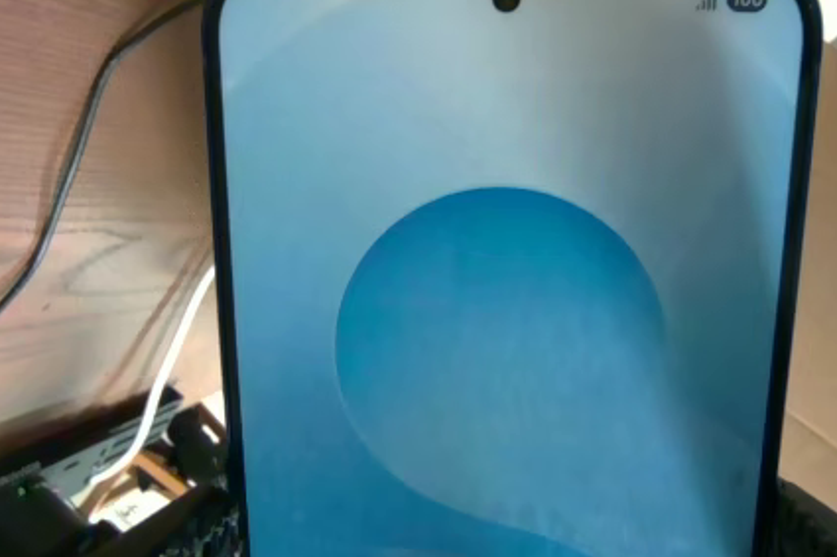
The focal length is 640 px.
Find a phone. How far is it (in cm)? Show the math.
Pixel: (513, 123)
Endpoints: (219, 298), (794, 298)
Apparent size = 794 - 219 = 575 px
Real size ≈ 7.3 cm
Depth = focal length · real size / apparent size = 640 · 7.3 / 575 = 8.1 cm
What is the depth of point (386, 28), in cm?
7.5
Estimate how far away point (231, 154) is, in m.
0.08
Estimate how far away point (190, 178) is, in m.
0.47
